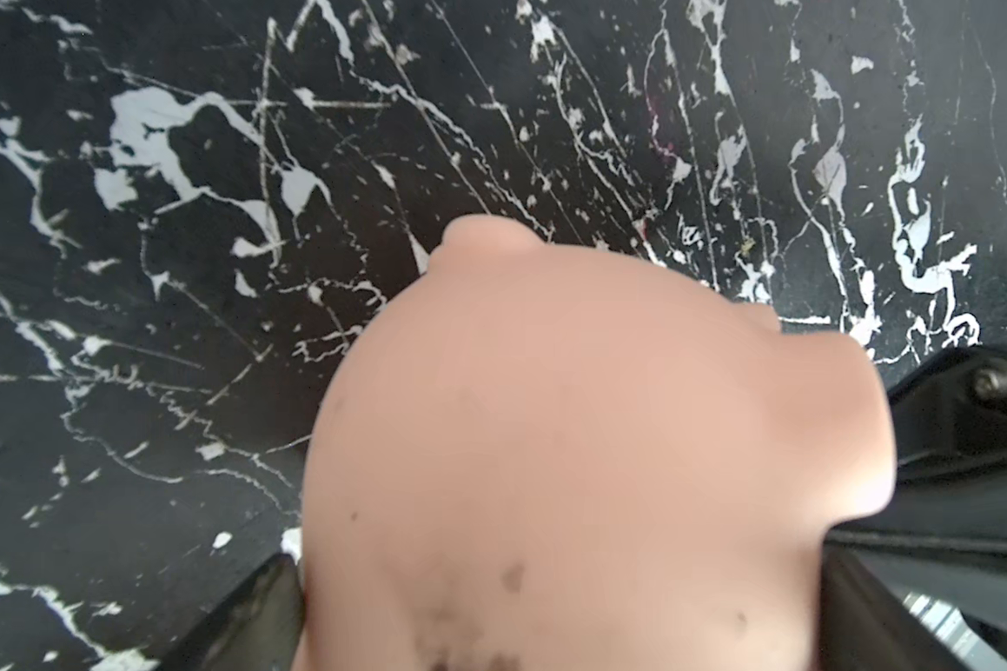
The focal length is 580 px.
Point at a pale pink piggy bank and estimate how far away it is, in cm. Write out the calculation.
Pixel: (590, 460)
Endpoints: (303, 493), (819, 557)
Size in the image = √((819 − 303)² + (557 − 493)²) = 520 px
Physical size ≈ 7.8 cm
Depth = focal length × physical size ÷ size in the image = 580 × 7.8 ÷ 520 = 8.7 cm
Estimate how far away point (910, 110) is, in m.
0.212
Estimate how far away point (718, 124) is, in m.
0.176
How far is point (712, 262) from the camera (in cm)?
19.1
